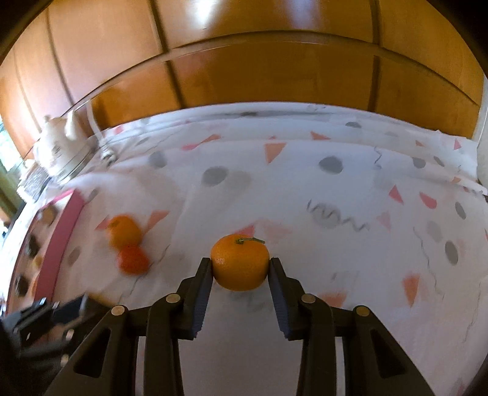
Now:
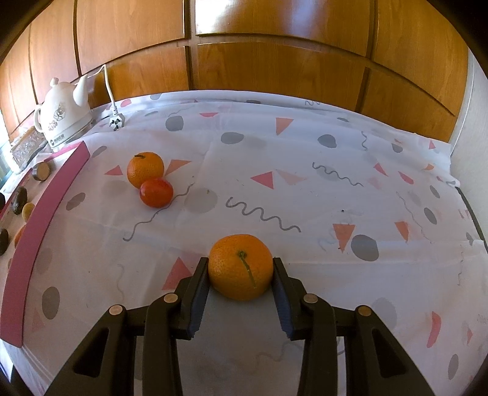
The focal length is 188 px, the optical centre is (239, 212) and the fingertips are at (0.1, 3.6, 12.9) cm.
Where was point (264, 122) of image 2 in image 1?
[252, 151]
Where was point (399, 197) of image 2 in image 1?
[415, 234]
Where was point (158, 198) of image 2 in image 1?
[135, 268]
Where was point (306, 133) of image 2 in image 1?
[304, 158]
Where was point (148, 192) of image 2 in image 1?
[125, 263]
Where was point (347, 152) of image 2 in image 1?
[356, 176]
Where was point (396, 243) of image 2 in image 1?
[397, 311]
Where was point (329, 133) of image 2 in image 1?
[333, 155]
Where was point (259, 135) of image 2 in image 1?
[246, 167]
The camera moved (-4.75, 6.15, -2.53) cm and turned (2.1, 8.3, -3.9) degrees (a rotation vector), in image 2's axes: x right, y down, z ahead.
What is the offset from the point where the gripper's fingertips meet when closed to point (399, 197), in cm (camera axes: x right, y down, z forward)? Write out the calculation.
Match in image 1: (415, 234)
Lens distortion: too large to triangulate
Estimated depth ~ 18.0 cm
Right of the camera ~ 21.1 cm
Down from the camera ~ -2.0 cm
From the fingertips = (right, down, depth) - fingertips = (21.1, -2.0, 18.0) - (0.1, 3.6, 12.9) = (21.0, -5.6, 5.1) cm
Is that point where the fingertips would close? no
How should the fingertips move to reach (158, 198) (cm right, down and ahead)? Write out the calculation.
Match in image 1: (135, 268)
Lens distortion: too large to triangulate
Estimated depth ~ 15.1 cm
Right of the camera ~ -7.0 cm
Down from the camera ~ -1.2 cm
From the fingertips = (right, down, depth) - fingertips = (-7.0, -1.2, 15.1) - (0.1, 3.6, 12.9) = (-7.1, -4.8, 2.2) cm
Is that point where the fingertips would close? no
